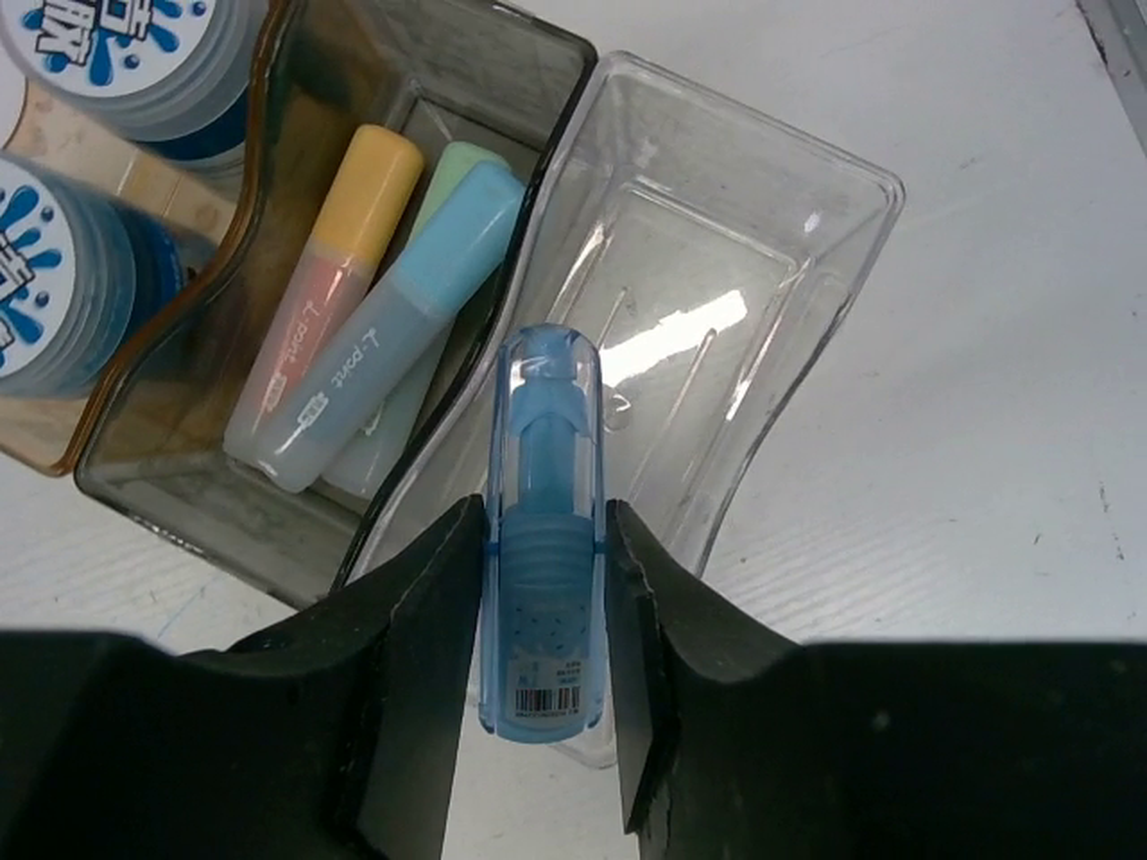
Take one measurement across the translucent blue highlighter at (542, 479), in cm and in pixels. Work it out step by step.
Real size ≈ 8.2 cm
Edge pixels: (542, 325), (542, 742)
Apparent size = 742 - 325 = 417 px
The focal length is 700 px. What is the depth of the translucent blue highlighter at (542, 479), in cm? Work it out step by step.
Depth = focal length * real size / apparent size = 700 * 8.2 / 417 = 13.8 cm
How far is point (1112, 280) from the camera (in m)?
0.220
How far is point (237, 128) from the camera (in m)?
0.195
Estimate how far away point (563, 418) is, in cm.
14.1
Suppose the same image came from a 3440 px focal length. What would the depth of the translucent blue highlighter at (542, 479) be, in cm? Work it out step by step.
Depth = focal length * real size / apparent size = 3440 * 8.2 / 417 = 67.6 cm
